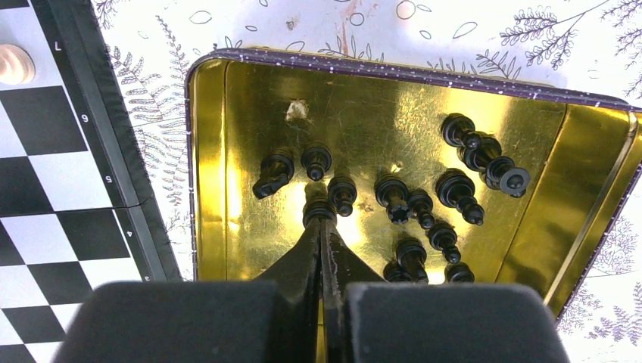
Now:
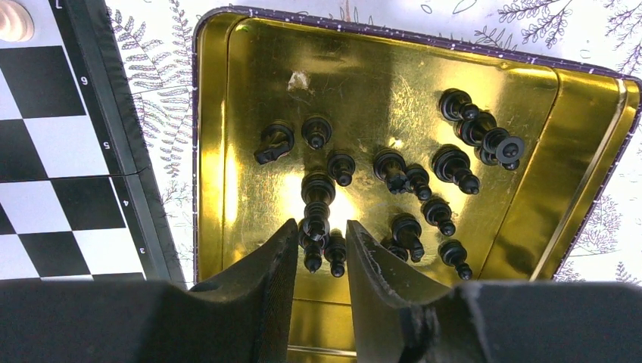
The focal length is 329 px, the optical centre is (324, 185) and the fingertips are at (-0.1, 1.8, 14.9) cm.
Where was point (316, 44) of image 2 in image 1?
[313, 75]
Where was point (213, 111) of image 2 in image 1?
[209, 149]
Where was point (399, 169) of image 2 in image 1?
[401, 198]
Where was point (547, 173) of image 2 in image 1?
[557, 195]
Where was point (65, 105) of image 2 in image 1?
[67, 142]
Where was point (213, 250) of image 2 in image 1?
[216, 276]
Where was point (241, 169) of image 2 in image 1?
[242, 198]
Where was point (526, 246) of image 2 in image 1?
[537, 267]
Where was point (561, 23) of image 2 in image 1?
[567, 44]
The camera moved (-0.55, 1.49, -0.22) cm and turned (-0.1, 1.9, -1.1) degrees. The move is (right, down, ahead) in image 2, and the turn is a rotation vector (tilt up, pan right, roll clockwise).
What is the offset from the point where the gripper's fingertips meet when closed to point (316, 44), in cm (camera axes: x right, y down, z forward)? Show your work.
In image 1: (313, 75)
Lens distortion: small
Without the rotation = (313, 75) rotated by (0.1, -1.9, 1.1) degrees = (304, 74)
Disparity in y = 74 - 44 = 30 px
Pixels from centre = 74 - 185 = -111 px
Depth = (focal length · move down - pixels from centre · move ahead) / disparity = (329 · 1.49 - (-111) · (-0.22)) / 30 = (490.21 - 24.42) / 30 = 465.79 / 30 = 15.5 cm
Right of the camera = (x - centre x) · depth / focal length = (316 - 324) · 15.5 / 329 = -0.4 cm
Down from the camera = (y - centre y) · depth / focal length = (44 - 185) · 15.5 / 329 = -6.6 cm
Offset = (right, down, depth) - fingertips = (-0.4, -6.6, 15.5) - (-0.1, 1.8, 14.9) = (-0.3, -8.4, 0.6) cm
Between the fingers? no
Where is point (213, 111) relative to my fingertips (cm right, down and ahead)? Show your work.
In image 1: (209, 149)
Lens distortion: small
Without the rotation = (209, 149) rotated by (0.1, -1.9, 1.1) degrees = (197, 146)
Disparity in y = 146 - 111 = 35 px
Pixels from centre = 146 - 185 = -39 px
Depth = (focal length · move down - pixels from centre · move ahead) / disparity = (329 · 1.49 - (-39) · (-0.22)) / 35 = (490.21 - 8.58) / 35 = 481.63 / 35 = 13.8 cm
Right of the camera = (x - centre x) · depth / focal length = (213 - 324) · 13.8 / 329 = -4.7 cm
Down from the camera = (y - centre y) · depth / focal length = (111 - 185) · 13.8 / 329 = -3.1 cm
Offset = (right, down, depth) - fingertips = (-4.7, -3.1, 13.8) - (-0.1, 1.8, 14.9) = (-4.6, -4.9, -1.1) cm
Between the fingers? no
